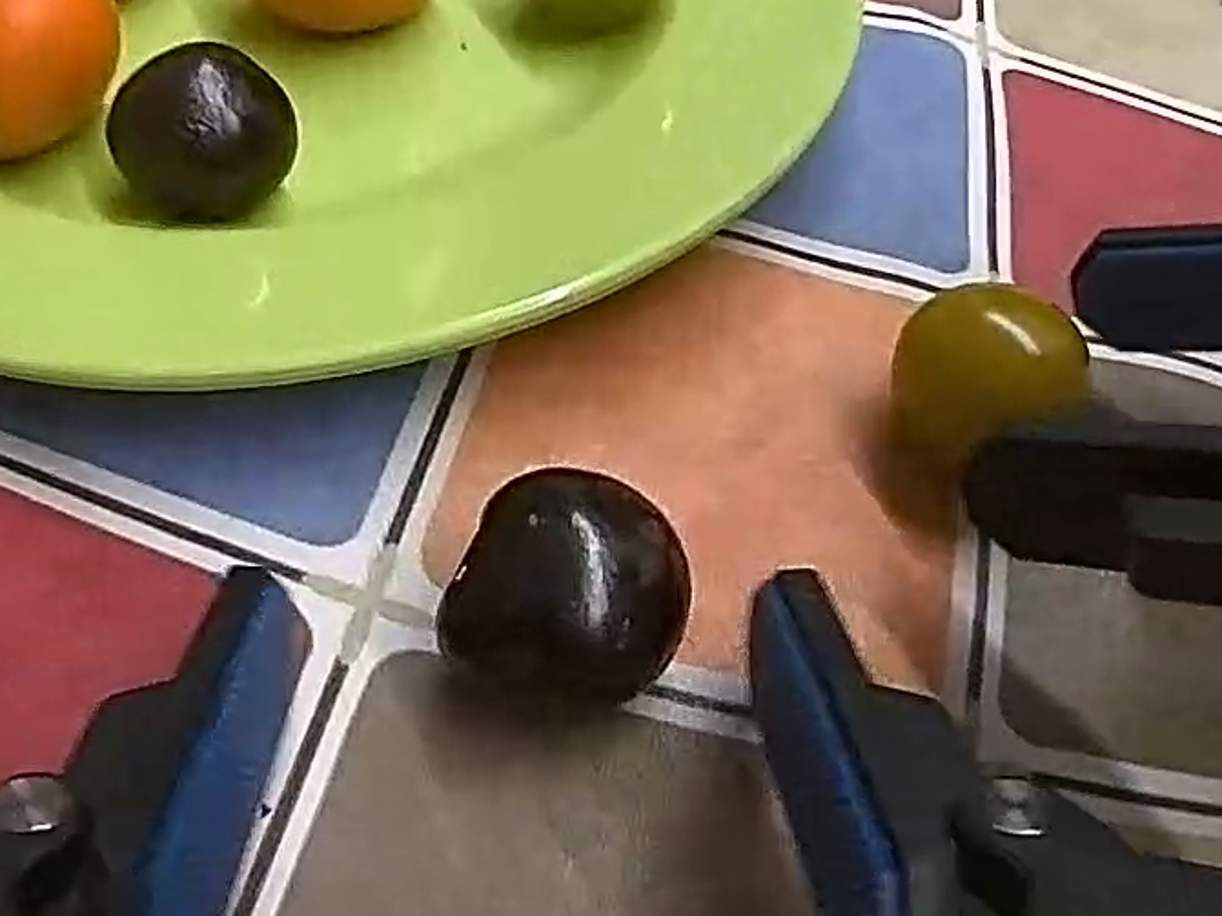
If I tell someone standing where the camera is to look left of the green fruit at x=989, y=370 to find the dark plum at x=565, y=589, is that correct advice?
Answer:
yes
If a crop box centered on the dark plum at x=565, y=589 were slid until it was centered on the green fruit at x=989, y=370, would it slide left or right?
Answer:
right
